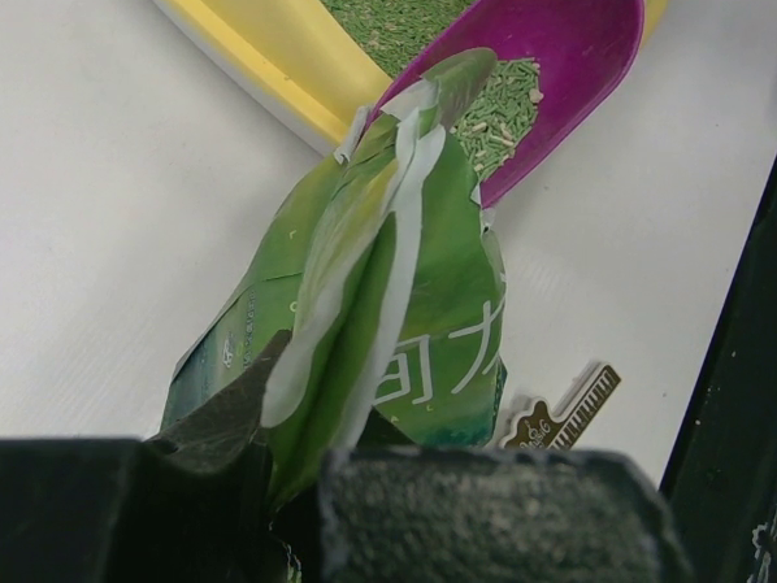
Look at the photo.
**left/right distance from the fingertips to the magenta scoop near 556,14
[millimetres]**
Just about 92 mm to the right.

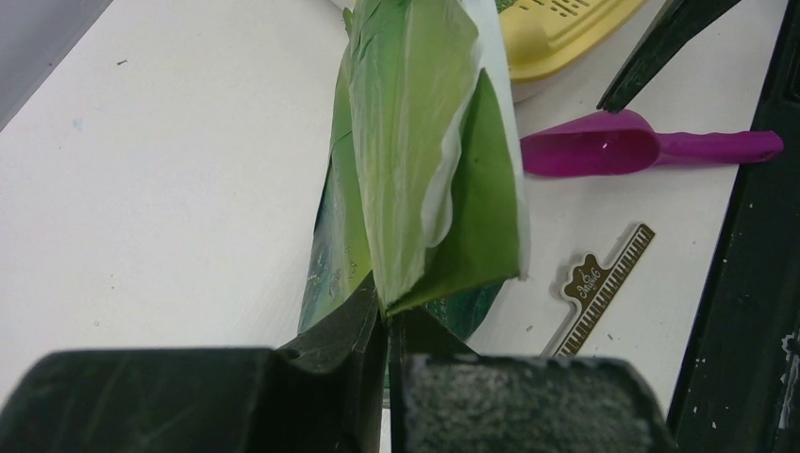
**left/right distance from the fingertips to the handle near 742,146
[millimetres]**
Just about 287 mm to the right.

